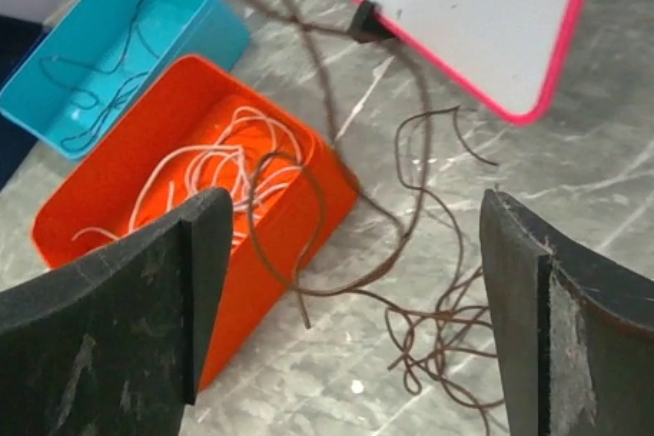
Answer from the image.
### What is the projected distance from the fingertips to the orange tray at (179, 115) along the approach direction? Answer in centimetres.
25.3 cm more.

### how far is the orange tray at (179, 115) off the gripper centerline, left or right? Answer in centimetres.
Just about 15.9 cm left.

